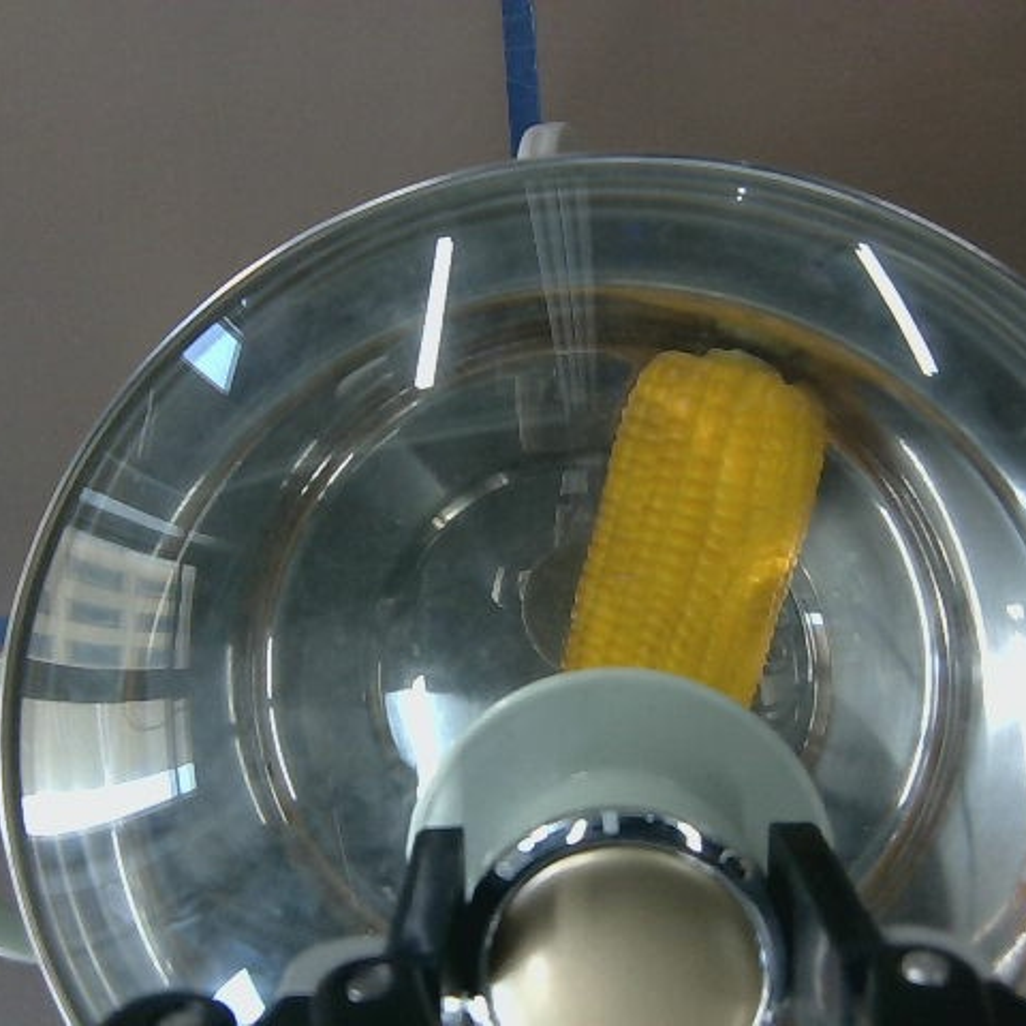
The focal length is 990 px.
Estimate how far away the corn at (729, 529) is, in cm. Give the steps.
True size ~ 4.9 cm
Edges: (603, 497), (799, 547)
Apparent size = sqrt((799 - 603)**2 + (547 - 497)**2) = 202 px
Depth = focal length * true size / apparent size = 990 * 4.9 / 202 = 24.0 cm
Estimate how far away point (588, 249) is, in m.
0.20
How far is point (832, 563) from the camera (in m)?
0.28
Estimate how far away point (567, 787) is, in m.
0.15
